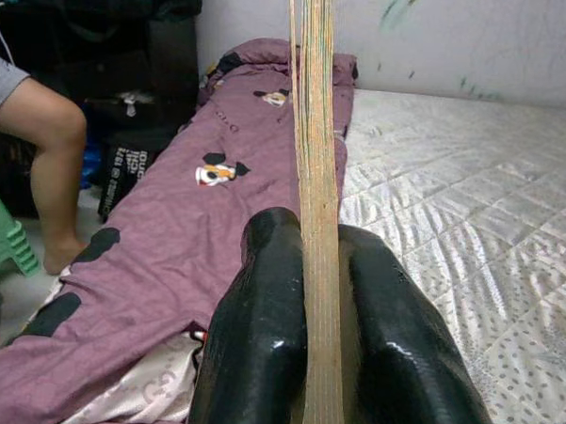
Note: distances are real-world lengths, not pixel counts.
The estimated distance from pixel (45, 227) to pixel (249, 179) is 614 millimeters.
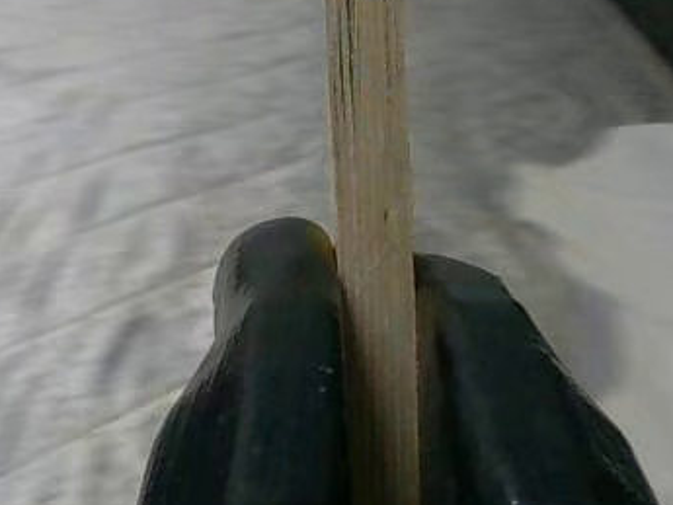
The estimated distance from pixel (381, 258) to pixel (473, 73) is 1021 millimeters.
